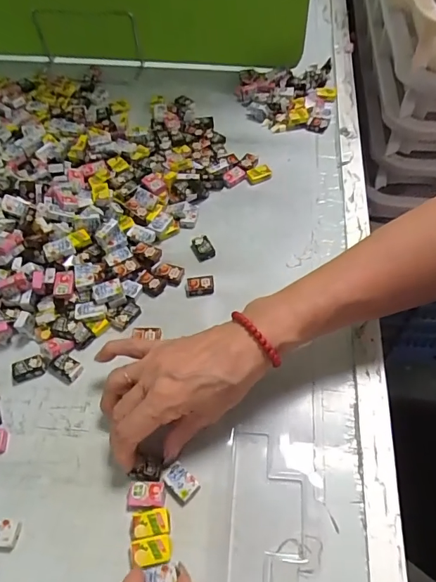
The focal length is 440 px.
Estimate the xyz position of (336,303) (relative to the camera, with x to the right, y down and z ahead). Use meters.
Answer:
(0.083, 0.009, 0.310)

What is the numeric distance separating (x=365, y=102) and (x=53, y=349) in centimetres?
64.8

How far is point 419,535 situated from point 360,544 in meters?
0.21

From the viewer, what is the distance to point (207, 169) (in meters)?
0.51

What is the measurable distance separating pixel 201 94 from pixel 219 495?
54.4cm

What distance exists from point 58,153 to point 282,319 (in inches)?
14.58

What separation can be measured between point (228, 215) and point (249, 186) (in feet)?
0.18

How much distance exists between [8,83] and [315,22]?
515mm

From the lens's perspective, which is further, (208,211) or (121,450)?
(208,211)

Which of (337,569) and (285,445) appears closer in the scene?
(337,569)

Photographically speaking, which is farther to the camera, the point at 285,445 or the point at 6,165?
the point at 6,165

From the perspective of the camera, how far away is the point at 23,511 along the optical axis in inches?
12.68

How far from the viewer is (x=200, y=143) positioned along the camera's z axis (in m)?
0.55

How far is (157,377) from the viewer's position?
0.983 feet

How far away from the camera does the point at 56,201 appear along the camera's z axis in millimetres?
453

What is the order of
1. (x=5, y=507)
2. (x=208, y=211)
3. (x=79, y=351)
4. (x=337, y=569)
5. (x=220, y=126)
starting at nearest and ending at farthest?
(x=337, y=569) → (x=5, y=507) → (x=79, y=351) → (x=208, y=211) → (x=220, y=126)

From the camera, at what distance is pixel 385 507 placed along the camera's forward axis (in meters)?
0.31

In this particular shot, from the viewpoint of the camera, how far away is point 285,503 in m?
0.32

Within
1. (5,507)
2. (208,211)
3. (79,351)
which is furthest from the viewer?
(208,211)

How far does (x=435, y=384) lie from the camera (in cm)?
110.4

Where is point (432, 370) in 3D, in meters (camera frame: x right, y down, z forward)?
(0.531, 0.196, 1.091)

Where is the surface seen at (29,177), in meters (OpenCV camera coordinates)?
(-0.213, -0.128, 0.500)

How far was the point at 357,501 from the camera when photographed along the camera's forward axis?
31.6 cm
